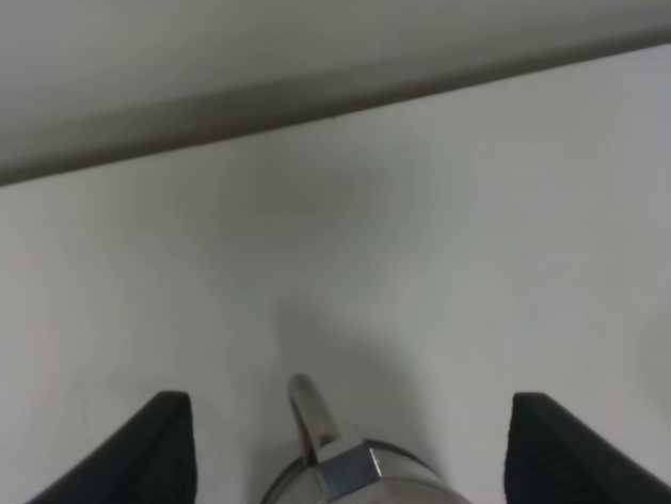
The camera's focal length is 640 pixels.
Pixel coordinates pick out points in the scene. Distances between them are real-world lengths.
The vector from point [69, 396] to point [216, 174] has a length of 11.9 centimetres.
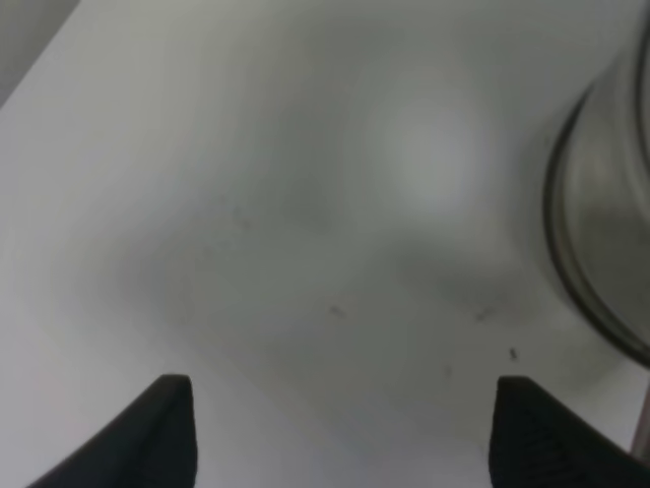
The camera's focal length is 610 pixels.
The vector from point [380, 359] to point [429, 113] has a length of 7.6 centimetres.
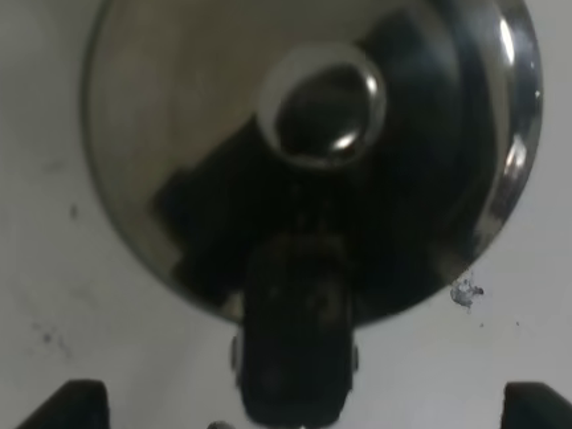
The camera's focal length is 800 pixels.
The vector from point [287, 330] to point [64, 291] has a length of 11.2 centimetres.
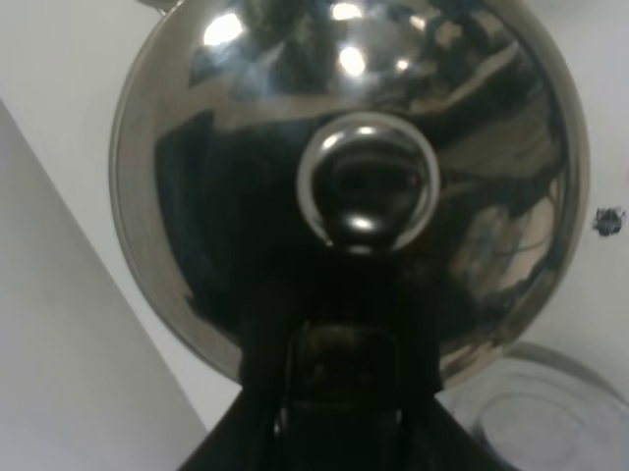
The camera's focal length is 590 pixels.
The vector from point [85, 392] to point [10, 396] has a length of 4.3 centimetres.
